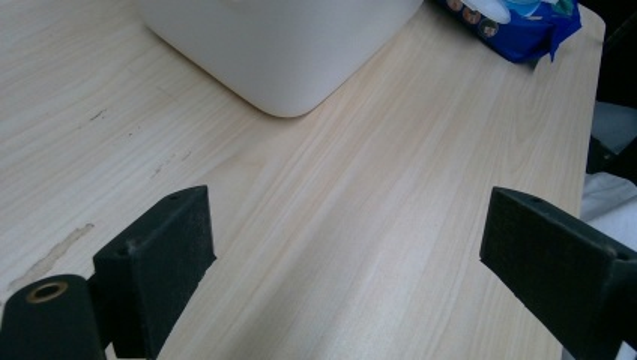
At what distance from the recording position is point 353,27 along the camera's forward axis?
0.226 meters

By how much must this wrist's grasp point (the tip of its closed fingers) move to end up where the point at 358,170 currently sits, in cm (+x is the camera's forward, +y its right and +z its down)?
(13.4, 2.0, -1.5)

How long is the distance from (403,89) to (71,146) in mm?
262

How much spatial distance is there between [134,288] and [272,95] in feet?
0.594

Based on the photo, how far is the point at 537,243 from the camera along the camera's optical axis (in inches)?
2.86

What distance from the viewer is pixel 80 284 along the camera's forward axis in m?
0.061

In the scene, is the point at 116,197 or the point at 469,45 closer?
the point at 116,197

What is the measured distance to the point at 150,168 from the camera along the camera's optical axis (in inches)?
8.26

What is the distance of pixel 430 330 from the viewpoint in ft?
0.665

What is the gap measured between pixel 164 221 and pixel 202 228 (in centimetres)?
1.7

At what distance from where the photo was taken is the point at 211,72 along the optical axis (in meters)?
0.245

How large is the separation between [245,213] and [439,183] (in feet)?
0.500

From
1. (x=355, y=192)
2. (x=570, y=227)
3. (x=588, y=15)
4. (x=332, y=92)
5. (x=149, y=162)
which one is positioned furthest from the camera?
(x=588, y=15)

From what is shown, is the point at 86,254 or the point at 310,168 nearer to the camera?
the point at 86,254

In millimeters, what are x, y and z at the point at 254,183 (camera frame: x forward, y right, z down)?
(222, -44, 3)

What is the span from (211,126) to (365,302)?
0.525 feet

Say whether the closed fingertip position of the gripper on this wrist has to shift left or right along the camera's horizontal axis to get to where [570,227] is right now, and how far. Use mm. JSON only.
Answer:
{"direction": "right", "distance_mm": 42}

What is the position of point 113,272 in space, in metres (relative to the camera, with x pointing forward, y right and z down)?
(0.063, -0.040, 0.018)

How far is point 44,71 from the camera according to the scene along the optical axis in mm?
225

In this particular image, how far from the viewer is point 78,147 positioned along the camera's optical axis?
0.673 feet

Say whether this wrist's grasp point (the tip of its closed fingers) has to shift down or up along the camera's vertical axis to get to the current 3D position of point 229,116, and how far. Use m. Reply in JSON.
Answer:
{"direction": "up", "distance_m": 0.055}

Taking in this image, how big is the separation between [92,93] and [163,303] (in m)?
0.215

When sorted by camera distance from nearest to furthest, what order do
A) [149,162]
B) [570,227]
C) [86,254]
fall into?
[570,227], [86,254], [149,162]

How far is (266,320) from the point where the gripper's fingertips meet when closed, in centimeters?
10.8

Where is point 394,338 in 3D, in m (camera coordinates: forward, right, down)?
(0.196, 0.046, 0.095)

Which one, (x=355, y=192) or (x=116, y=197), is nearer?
(x=116, y=197)

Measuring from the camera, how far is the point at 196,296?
0.181m
